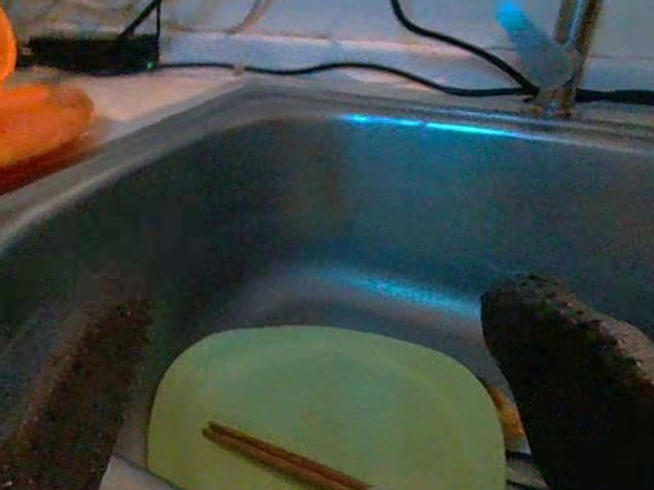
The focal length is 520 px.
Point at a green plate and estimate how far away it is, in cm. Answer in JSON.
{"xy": [337, 426], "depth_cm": 33.4}
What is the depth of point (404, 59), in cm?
47.0
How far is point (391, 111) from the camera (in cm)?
42.1
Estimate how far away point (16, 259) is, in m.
0.24
